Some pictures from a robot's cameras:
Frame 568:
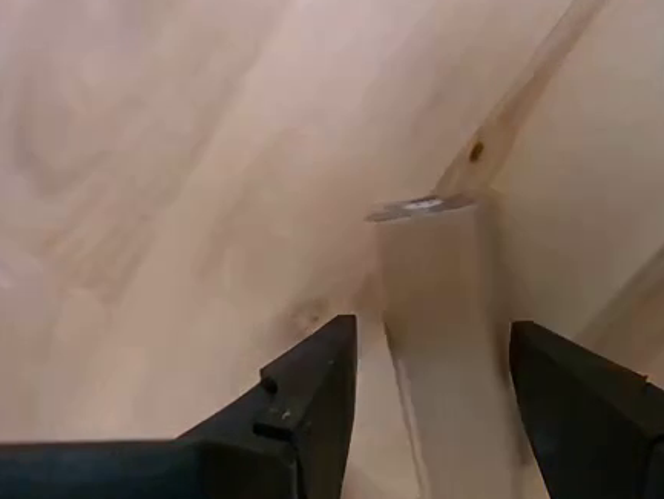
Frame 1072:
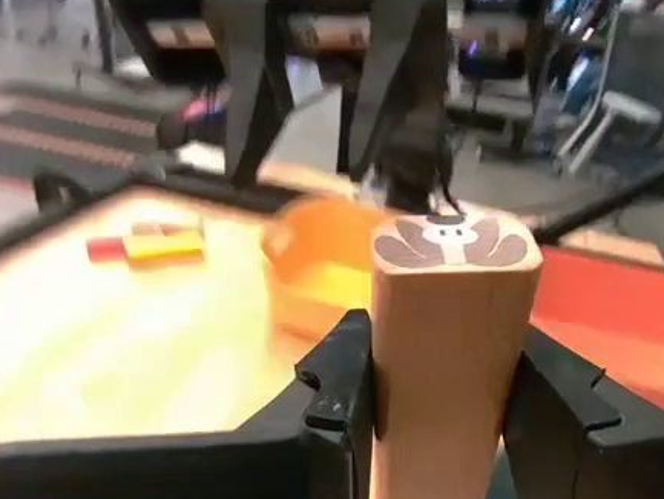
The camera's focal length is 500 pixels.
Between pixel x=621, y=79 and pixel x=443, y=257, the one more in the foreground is pixel x=443, y=257.
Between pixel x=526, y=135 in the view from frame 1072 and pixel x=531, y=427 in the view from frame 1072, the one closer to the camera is pixel x=531, y=427 in the view from frame 1072.
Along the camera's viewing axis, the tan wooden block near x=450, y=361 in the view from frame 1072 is 3.2 inches out.
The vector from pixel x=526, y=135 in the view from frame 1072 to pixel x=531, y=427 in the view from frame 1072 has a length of 142.4 inches.
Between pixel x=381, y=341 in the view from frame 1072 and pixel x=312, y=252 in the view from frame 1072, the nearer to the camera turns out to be pixel x=381, y=341 in the view from frame 1072.
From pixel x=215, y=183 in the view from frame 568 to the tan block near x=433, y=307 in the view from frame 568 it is 2.3 inches.
